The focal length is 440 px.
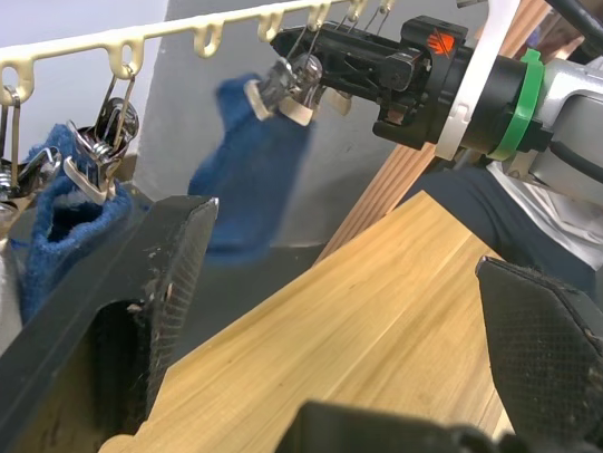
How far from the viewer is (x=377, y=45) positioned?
18.7 cm

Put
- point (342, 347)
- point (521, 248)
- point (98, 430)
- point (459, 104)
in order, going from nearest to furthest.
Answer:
point (98, 430) < point (459, 104) < point (342, 347) < point (521, 248)

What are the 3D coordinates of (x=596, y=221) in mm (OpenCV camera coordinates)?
(634, -11, 911)

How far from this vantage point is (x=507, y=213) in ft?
3.096

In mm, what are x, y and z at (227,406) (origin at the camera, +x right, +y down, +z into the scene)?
(-60, 146, 361)

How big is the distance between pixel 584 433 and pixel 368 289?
42.6 centimetres

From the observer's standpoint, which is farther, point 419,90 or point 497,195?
point 497,195

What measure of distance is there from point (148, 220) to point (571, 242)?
3.480 feet

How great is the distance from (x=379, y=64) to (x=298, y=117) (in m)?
0.045

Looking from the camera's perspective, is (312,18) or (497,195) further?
(497,195)

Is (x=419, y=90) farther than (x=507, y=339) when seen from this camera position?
Yes

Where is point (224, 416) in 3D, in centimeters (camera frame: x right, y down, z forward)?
(-6.1, 15.1, 35.4)

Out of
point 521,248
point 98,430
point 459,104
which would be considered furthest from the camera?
point 521,248

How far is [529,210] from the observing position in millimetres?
948

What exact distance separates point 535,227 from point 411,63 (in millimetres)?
906

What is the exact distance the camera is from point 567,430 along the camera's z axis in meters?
0.068

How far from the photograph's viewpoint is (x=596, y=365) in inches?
2.51

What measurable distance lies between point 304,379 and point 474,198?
0.686 m

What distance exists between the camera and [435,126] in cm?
19.4

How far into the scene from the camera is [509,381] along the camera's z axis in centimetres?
8.5

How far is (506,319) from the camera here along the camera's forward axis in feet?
0.294

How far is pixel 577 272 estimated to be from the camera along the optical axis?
93.1cm

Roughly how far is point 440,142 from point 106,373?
171 millimetres
